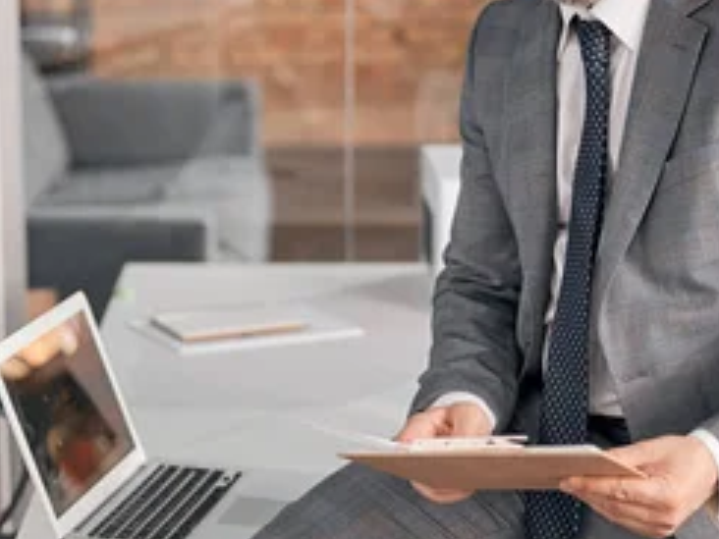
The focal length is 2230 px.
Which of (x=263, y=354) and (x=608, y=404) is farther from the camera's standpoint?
(x=263, y=354)

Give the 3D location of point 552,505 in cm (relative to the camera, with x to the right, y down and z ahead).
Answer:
(21, 25, 238)

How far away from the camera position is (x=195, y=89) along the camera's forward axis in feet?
15.7

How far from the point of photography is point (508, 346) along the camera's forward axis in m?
2.61

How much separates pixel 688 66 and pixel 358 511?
0.60 m

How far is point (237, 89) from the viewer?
4.79 m

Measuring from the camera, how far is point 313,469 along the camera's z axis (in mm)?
2720

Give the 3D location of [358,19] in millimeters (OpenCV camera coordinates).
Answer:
(-3, -536, 4774)

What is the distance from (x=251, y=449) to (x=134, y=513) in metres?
0.32

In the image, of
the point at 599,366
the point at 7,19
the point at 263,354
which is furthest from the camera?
the point at 7,19

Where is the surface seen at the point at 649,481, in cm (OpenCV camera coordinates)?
(28, 20, 214)

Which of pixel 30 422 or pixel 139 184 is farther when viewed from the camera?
pixel 139 184

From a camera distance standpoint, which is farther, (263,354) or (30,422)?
(263,354)

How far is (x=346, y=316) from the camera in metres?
3.62

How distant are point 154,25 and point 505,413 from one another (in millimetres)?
2372

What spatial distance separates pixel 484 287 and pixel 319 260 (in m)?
2.27

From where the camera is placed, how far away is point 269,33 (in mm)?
4770

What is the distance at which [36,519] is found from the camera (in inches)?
98.9

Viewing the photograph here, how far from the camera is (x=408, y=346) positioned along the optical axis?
3430 millimetres

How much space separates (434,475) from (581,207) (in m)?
0.41

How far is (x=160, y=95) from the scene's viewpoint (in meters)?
4.78

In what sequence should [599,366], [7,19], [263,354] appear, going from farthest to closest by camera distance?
[7,19], [263,354], [599,366]

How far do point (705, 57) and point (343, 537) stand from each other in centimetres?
64
